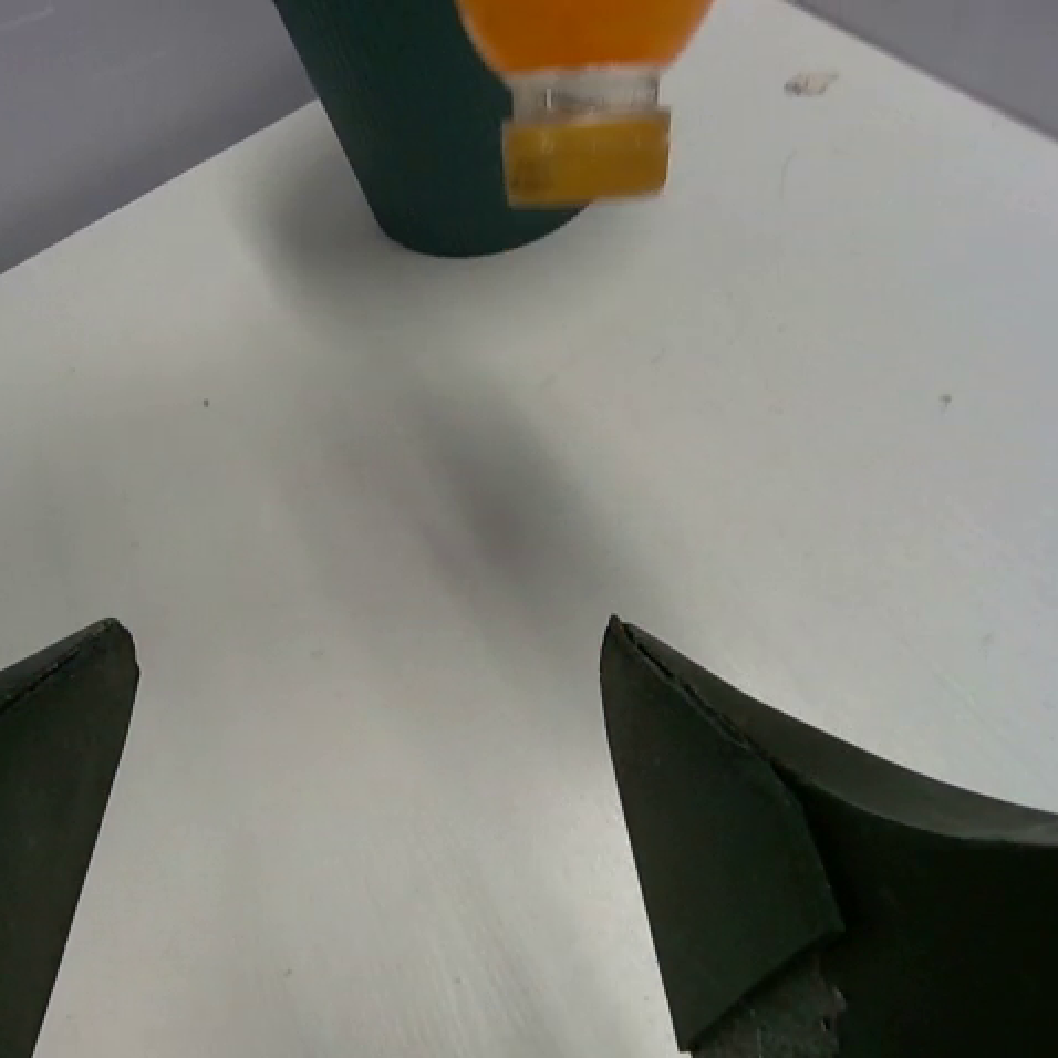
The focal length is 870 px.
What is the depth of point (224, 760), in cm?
41.7
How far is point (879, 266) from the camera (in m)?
0.466
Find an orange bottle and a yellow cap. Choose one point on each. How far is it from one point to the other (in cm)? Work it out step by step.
Orange bottle: pixel (583, 65), depth ≈ 20.1 cm
Yellow cap: pixel (563, 164), depth ≈ 21.2 cm
Difference in the image plane ≈ 1.9 cm
Depth difference = 21.2 - 20.1 = 1.1 cm
Straight-line distance = √(difference in the image plane² + depth difference²) = √(1.9² + 1.1²) = 2.2 cm
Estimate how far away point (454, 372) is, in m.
0.506
